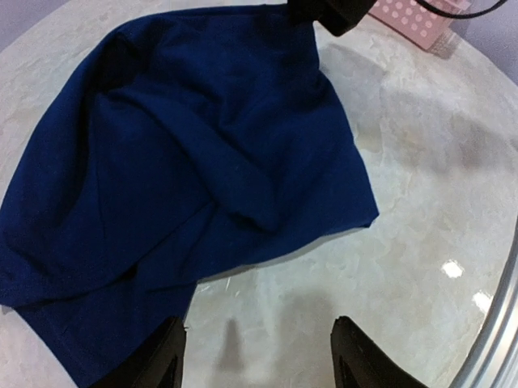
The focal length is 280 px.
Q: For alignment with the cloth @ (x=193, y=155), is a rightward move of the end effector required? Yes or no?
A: no
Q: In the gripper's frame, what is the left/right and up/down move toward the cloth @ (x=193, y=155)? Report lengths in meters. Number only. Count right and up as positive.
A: -0.042, 0.034
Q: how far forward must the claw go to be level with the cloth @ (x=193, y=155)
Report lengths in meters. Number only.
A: 0.106
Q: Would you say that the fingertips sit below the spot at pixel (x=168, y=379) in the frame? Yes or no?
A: no
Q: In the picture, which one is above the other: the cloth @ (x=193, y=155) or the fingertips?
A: the cloth @ (x=193, y=155)
